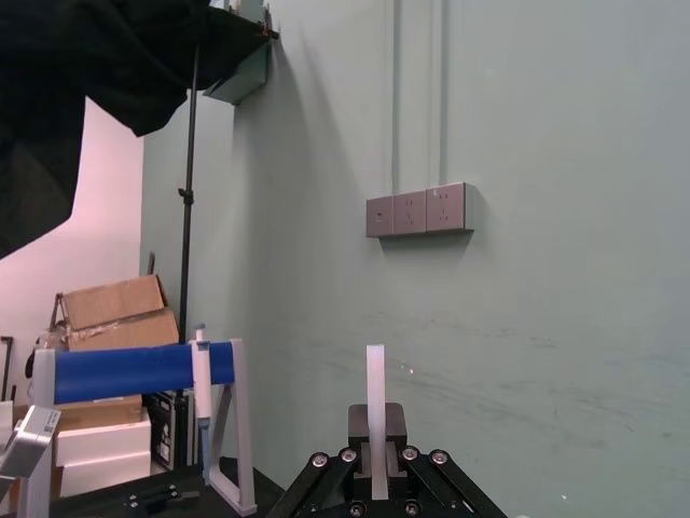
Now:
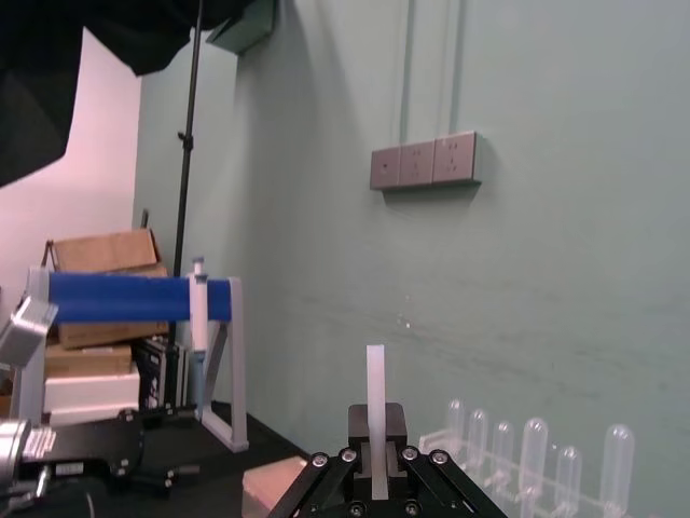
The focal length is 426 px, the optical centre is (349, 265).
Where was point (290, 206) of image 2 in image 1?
[291, 252]
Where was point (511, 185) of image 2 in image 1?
[502, 233]
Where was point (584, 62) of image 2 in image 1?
[563, 114]
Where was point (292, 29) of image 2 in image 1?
[284, 81]
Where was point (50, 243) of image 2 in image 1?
[59, 295]
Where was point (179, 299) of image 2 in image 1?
[182, 366]
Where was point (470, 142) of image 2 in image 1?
[460, 193]
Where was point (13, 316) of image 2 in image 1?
[17, 428]
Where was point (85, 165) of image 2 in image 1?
[92, 213]
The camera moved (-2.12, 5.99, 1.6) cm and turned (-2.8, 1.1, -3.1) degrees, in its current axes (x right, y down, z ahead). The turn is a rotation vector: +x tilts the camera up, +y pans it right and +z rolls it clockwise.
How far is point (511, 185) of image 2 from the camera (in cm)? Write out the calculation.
Same point in image 1: (502, 233)
Lens distortion: small
With the camera's turn undone = (502, 233) rotated by (2.8, -1.1, 3.1) degrees = (496, 220)
Disparity in y = 220 - 185 = 35 px
Pixels from centre = 220 - 265 = -45 px
Depth = (focal length × move down - pixels from centre × move ahead) / disparity = (426 × 5.99 - (-45) × 1.6) / 35 = (2551.74 - (-72)) / 35 = 2623.74 / 35 = 75.0 cm
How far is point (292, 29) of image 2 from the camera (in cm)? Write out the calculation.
Same point in image 1: (284, 81)
Lens distortion: small
With the camera's turn undone = (284, 81) rotated by (2.8, -1.1, 3.1) degrees = (285, 52)
Disparity in y = 52 - 29 = 23 px
Pixels from centre = 52 - 265 = -213 px
Depth = (focal length × move down - pixels from centre × move ahead) / disparity = (426 × 5.99 - (-213) × 1.6) / 23 = (2551.74 - (-340.8)) / 23 = 2892.54 / 23 = 125.8 cm
